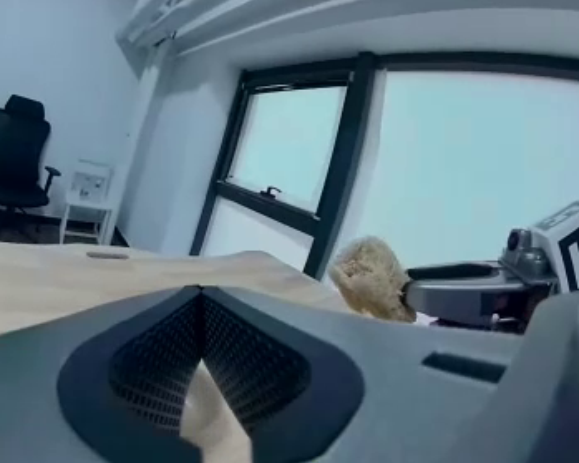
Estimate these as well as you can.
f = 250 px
The distance from the camera to point (x=382, y=93) is 116.4 centimeters.
The distance from the camera to point (x=20, y=67) is 92.0 centimeters.
The distance from the camera to point (x=189, y=199) is 167.7 centimeters.
The distance from the camera to point (x=400, y=186) is 116.6 centimeters.
The distance from the camera to point (x=60, y=102) is 132.7 centimeters.
The distance from the camera to point (x=418, y=83) is 107.6 centimeters.
A string stretched from point (x=400, y=186) to point (x=418, y=83) would measure 49.5 centimeters.
Going straight from point (x=60, y=102) to point (x=20, y=67) covers 48.0 centimeters.
